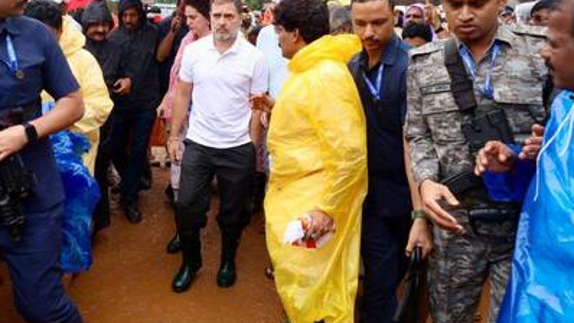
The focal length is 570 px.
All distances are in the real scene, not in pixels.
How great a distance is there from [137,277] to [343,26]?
2.39 meters

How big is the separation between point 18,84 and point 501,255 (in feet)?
6.96

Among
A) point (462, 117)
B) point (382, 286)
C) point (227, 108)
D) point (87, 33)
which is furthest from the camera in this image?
point (87, 33)

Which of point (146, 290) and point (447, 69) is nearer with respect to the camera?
point (447, 69)

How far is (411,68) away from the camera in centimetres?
250

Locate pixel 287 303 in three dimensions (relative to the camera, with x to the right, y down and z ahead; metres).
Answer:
(0.00, 0.69, 2.88)

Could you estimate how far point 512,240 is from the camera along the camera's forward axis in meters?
2.37

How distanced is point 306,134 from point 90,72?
5.86 ft

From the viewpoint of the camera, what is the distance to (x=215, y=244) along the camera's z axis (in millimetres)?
4763

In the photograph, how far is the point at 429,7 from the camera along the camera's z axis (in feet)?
17.6

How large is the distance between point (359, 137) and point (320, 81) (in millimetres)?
332

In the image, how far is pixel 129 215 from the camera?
5110mm

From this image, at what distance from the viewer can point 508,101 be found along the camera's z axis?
2.27 meters

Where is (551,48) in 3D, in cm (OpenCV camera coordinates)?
(70, -30, 151)

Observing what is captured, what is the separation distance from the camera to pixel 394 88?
9.20 ft

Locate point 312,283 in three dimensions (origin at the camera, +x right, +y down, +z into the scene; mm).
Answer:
(121, 582, 2848)

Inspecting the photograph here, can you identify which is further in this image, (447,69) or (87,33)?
(87,33)

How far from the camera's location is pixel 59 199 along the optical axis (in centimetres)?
263

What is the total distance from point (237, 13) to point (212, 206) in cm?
224

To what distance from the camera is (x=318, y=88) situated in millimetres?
2770

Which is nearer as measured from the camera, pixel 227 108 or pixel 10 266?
pixel 10 266

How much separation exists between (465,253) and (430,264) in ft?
0.67

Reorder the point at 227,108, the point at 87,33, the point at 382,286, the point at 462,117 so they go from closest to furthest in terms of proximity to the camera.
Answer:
1. the point at 462,117
2. the point at 382,286
3. the point at 227,108
4. the point at 87,33
